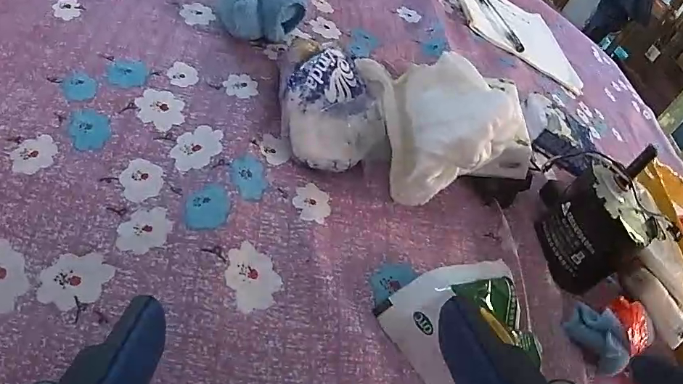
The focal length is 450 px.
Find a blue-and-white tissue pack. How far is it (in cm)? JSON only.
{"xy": [326, 114], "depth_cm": 19.8}
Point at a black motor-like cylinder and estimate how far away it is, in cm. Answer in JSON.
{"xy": [588, 230], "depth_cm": 19.9}
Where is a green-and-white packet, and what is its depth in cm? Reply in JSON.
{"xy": [423, 300], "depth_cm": 16.2}
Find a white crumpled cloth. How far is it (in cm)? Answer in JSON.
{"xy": [450, 128], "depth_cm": 18.6}
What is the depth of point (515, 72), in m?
0.385
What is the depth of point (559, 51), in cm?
49.5
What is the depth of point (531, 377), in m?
0.076
